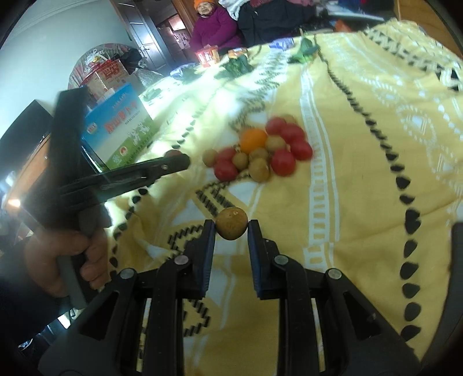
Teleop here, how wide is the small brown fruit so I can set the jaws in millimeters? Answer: 23
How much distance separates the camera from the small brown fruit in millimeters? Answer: 115
